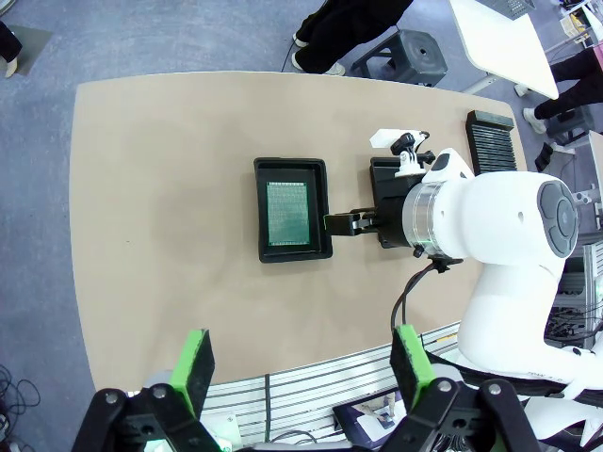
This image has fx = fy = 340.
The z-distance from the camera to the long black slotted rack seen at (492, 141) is 0.820m.
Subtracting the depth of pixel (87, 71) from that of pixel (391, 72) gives 0.499m.
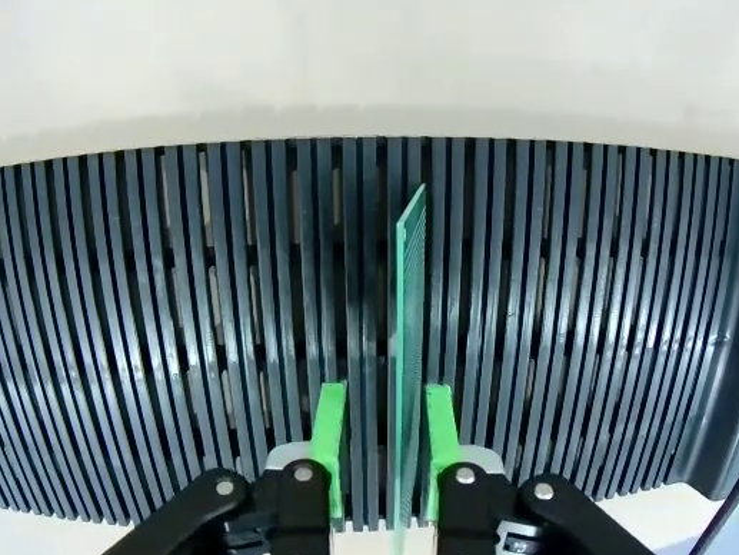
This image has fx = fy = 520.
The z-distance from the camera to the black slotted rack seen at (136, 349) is 0.190m.
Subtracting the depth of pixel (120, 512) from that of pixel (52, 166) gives -0.043m.
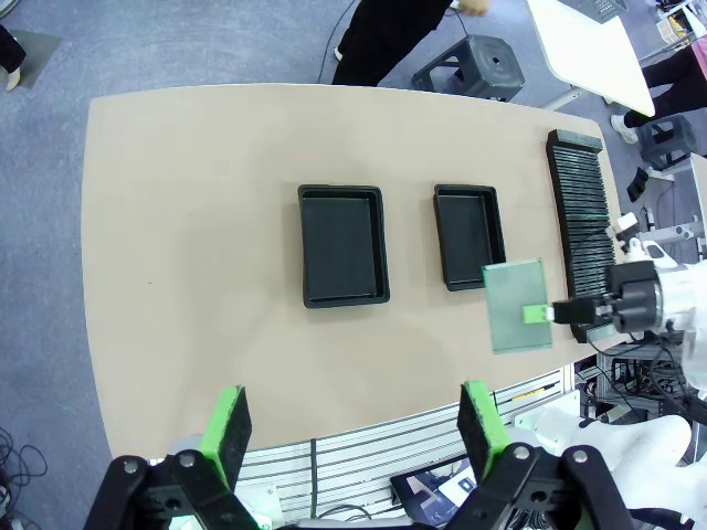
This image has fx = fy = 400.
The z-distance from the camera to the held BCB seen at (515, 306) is 0.493m.
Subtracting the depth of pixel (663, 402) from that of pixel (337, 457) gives -0.632m.
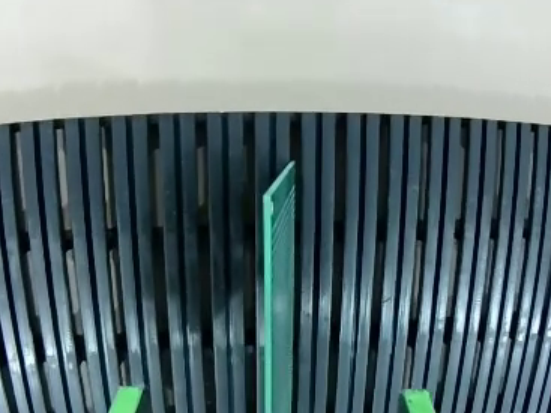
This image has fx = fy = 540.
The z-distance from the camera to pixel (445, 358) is 0.207m.
